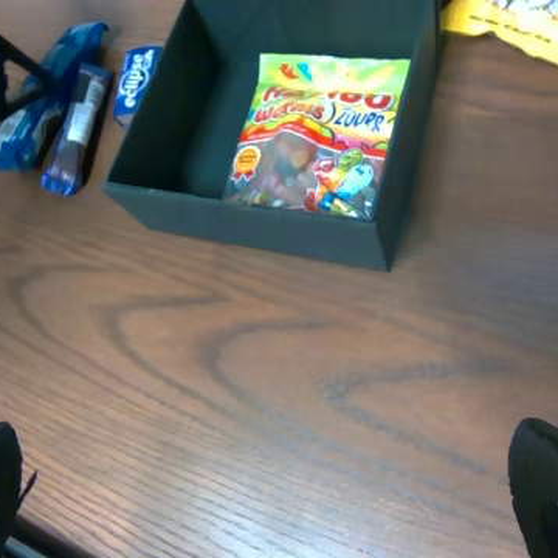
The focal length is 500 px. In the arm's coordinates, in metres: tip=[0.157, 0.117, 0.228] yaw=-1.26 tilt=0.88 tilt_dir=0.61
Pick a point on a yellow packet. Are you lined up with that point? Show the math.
Yellow packet: at (546, 25)
Spot straight below the gripper: (388, 480)
Error right in the picture ≈ 0.139 m
Error up in the picture ≈ 0.298 m
Picture right, in the arm's axes = (cos(yaw), sin(yaw)) = (cos(-1.26), sin(-1.26)) = (0.306, -0.952)
Picture up, in the arm's axes = (-sin(yaw), cos(yaw)) = (0.952, 0.306)
Move = error right × picture right + error up × picture up = 0.139 × (0.306, -0.952) + 0.298 × (0.952, 0.306) = (0.326, -0.041) m
Goal = tip + move = (0.157, 0.117) + (0.326, -0.041) = (0.483, 0.076) m
Distance to move = √(0.326² + (-0.041)²) = 0.329 m
Lined up (within 0.02 m)? 0.329 ≥ 0.02, so no
